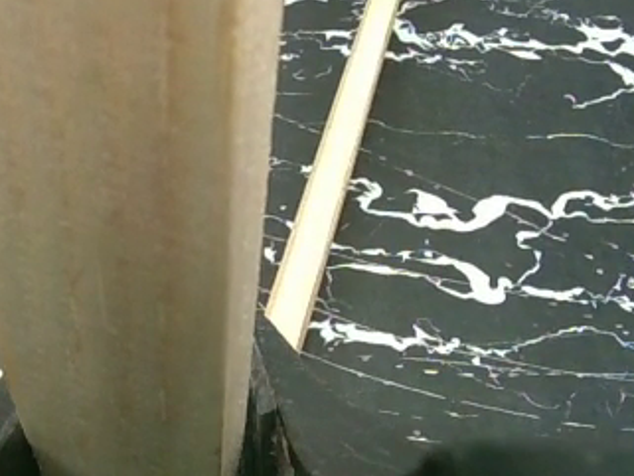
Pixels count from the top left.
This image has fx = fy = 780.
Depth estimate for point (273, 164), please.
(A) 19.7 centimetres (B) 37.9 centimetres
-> (B)
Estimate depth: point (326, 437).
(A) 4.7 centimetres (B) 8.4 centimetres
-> (B)
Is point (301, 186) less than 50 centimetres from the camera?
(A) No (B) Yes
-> (B)
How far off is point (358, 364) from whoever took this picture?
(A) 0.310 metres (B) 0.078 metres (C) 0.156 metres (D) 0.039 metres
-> (A)
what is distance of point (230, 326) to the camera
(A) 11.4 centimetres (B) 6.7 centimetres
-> (B)
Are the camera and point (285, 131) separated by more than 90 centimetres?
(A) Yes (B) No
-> (B)
